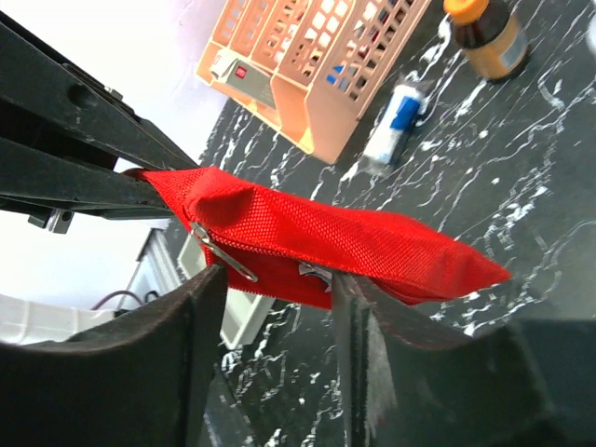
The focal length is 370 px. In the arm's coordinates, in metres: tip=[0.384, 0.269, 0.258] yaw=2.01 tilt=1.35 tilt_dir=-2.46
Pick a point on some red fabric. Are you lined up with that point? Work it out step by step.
Red fabric: pixel (272, 230)
Spot straight below the gripper: (278, 268)
Offset right in the picture ≈ 0.022 m
Offset up in the picture ≈ 0.004 m
Picture right, in the arm's axes = (cos(yaw), sin(yaw)) = (cos(2.01), sin(2.01)) = (-0.425, 0.905)
Picture up, in the arm's axes = (-sin(yaw), cos(yaw)) = (-0.905, -0.425)
Move = offset right × picture right + offset up × picture up = 0.022 × (-0.425, 0.905) + 0.004 × (-0.905, -0.425) = (-0.013, 0.018) m
Target = tip + move = (0.384, 0.269) + (-0.013, 0.018) = (0.371, 0.287) m
Distance to move = √((-0.013)² + 0.018²) = 0.022 m
Lined up (within 0.02 m)? 0.022 ≥ 0.02, so no
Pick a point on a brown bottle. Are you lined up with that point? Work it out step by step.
Brown bottle: pixel (489, 33)
Spot straight below the gripper: (278, 268)
Offset right in the picture ≈ 0.068 m
Offset up in the picture ≈ 0.208 m
Picture right, in the arm's axes = (cos(yaw), sin(yaw)) = (cos(2.01), sin(2.01)) = (-0.425, 0.905)
Picture up, in the arm's axes = (-sin(yaw), cos(yaw)) = (-0.905, -0.425)
Move = offset right × picture right + offset up × picture up = 0.068 × (-0.425, 0.905) + 0.208 × (-0.905, -0.425) = (-0.217, -0.027) m
Target = tip + move = (0.384, 0.269) + (-0.217, -0.027) = (0.167, 0.242) m
Distance to move = √((-0.217)² + (-0.027)²) = 0.219 m
Lined up (within 0.02 m)? 0.219 ≥ 0.02, so no
